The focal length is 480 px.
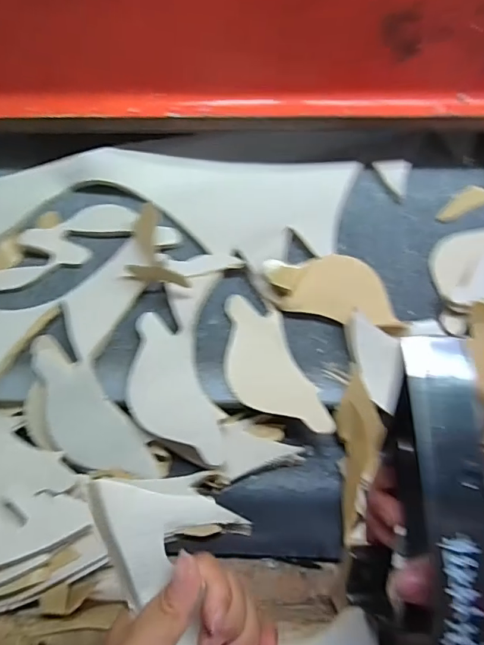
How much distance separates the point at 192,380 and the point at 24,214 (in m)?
0.289

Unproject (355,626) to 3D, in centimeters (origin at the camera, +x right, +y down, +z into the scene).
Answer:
(7.8, 20.9, 32.6)

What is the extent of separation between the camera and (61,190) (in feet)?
1.857

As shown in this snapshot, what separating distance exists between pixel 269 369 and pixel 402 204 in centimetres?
26.3

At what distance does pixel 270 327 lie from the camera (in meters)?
0.503

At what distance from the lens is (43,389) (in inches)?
18.46

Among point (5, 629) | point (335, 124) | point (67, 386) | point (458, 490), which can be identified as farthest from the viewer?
point (335, 124)

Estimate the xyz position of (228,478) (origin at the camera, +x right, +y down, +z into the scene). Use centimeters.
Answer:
(-1.4, 15.3, 46.7)

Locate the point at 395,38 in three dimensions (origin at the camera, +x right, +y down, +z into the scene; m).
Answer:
(0.144, -0.268, 0.449)

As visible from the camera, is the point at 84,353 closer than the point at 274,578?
No

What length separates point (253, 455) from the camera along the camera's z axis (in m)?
0.474

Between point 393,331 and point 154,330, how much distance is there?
0.248m

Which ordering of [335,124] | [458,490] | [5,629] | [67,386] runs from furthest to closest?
[335,124], [67,386], [5,629], [458,490]

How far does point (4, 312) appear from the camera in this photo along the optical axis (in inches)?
20.12

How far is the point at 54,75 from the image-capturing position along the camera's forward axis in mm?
683

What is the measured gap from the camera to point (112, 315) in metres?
0.495

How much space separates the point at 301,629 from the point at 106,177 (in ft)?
1.645

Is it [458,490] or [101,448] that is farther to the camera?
[101,448]

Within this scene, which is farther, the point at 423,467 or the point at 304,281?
the point at 304,281

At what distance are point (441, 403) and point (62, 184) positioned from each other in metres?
0.493

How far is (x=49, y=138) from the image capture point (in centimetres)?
63.4

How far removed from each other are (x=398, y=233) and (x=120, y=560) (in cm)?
45.1

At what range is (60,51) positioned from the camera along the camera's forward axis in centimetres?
65.9
